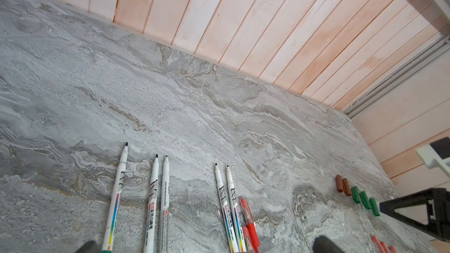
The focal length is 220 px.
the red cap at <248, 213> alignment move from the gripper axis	right: 63 mm; down: 172 mm
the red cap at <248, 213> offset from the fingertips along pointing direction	171 mm
